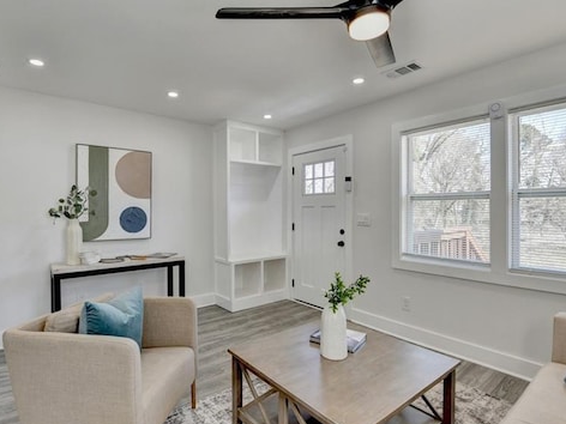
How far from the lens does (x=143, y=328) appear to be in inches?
80.9

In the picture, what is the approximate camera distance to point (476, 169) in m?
2.85

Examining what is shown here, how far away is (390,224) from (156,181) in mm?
2767

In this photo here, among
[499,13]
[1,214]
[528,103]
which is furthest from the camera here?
[1,214]

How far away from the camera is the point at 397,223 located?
3.30 meters

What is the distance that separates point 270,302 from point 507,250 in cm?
287

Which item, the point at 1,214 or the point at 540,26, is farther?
the point at 1,214

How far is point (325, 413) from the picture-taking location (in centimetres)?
131

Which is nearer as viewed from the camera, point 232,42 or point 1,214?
point 232,42

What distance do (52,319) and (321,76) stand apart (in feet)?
8.60

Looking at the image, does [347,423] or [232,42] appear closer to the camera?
[347,423]

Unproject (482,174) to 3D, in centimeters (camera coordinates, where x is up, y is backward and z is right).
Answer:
(32, -280, 169)

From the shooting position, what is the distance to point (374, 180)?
3.56 metres

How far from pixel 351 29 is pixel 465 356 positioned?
2.74 m

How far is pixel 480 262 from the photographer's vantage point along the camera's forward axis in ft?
9.24

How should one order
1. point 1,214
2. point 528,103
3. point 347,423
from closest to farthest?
point 347,423 < point 528,103 < point 1,214

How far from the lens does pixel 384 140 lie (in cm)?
347

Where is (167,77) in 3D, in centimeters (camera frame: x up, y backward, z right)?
(118, -288, -101)

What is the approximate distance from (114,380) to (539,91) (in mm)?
3236

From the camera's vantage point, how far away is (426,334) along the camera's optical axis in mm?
3089

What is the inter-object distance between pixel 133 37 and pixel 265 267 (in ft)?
10.9

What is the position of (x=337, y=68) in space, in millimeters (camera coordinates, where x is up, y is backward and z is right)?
(1193, -2757, 453)

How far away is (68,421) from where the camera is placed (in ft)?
4.64
